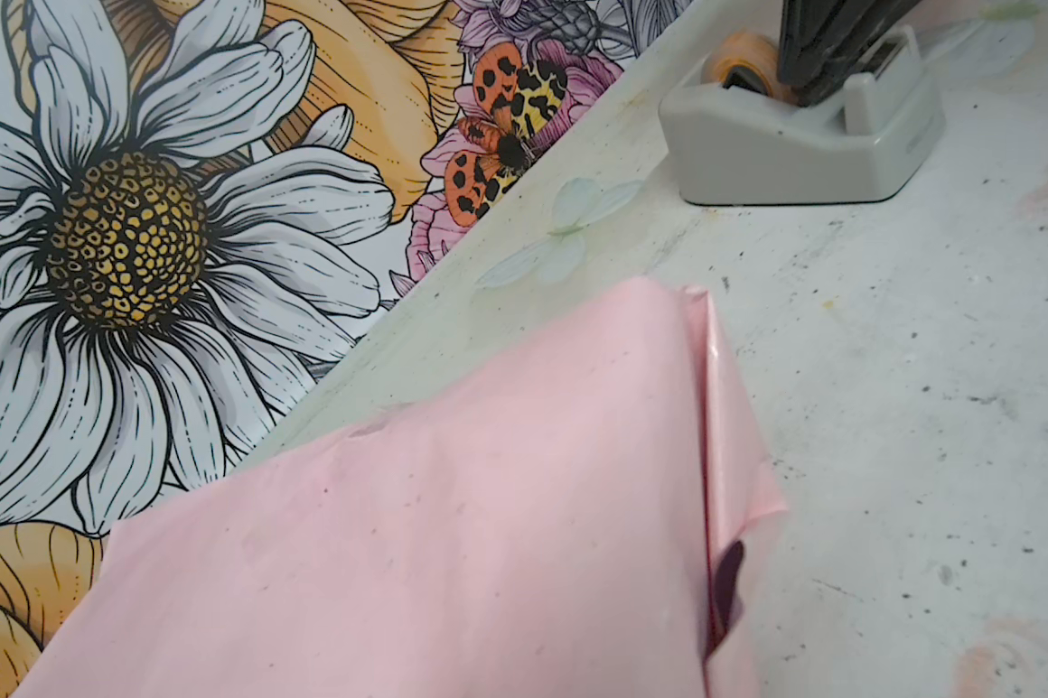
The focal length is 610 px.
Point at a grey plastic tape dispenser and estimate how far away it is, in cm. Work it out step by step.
Pixel: (794, 149)
Endpoints: (668, 149), (942, 106)
Apparent size = √((942 - 668)² + (149 - 106)²) = 277 px
Physical size ≈ 11.9 cm
Depth = focal length · physical size / apparent size = 610 · 11.9 / 277 = 26.2 cm
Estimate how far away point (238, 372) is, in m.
0.434
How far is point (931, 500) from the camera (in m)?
0.167
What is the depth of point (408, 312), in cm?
42.5
